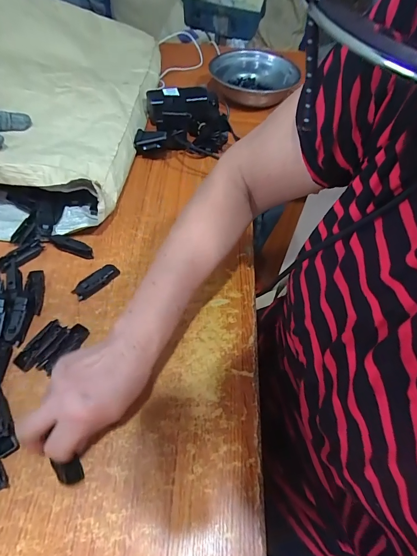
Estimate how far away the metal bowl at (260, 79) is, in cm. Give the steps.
Edge pixels: (210, 77), (301, 77)
Actual size ≈ 21.2 cm
Size in pixels = 301 - 210 = 91 px
Focal length ≈ 340 px
Distance = focal length * actual size / size in pixels = 340 * 21.2 / 91 = 79.2 cm
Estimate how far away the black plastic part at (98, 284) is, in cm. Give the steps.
Edge pixels: (76, 295), (117, 267)
Actual size ≈ 6.9 cm
Size in pixels = sqrt((117 - 76)^2 + (295 - 267)^2) = 50 px
Distance = focal length * actual size / size in pixels = 340 * 6.9 / 50 = 46.9 cm
